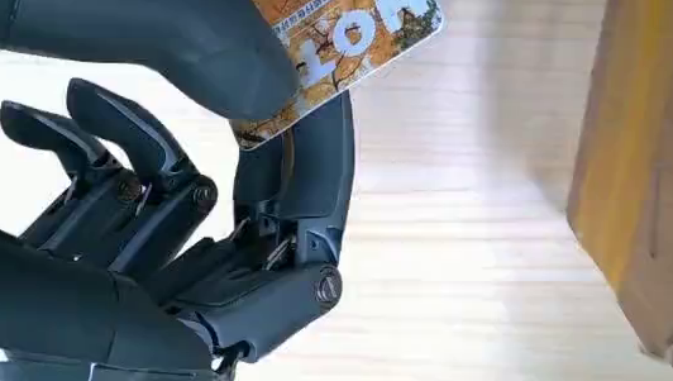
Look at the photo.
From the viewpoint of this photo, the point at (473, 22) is 184 millimetres away.
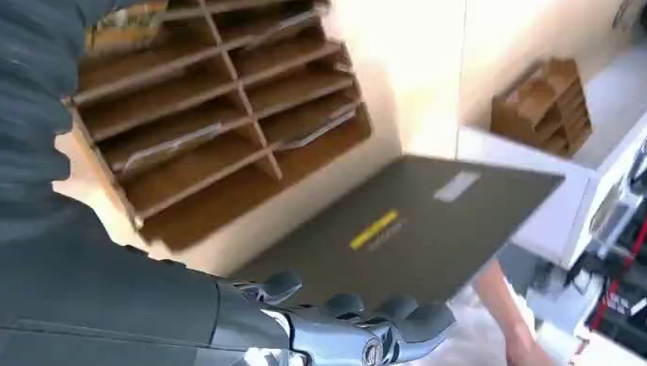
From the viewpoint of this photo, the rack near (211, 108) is 326 millimetres away.
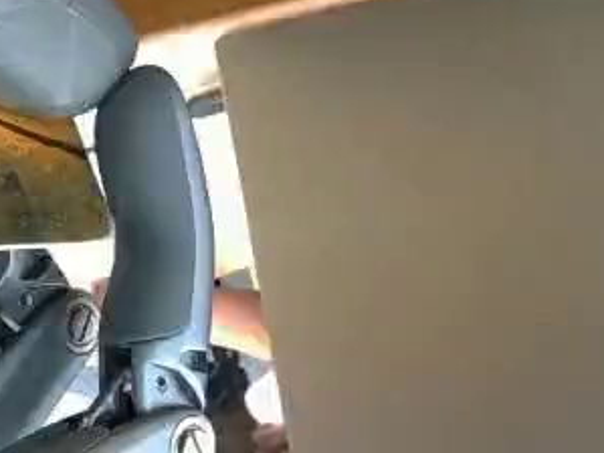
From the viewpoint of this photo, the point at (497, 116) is 331 millimetres away.
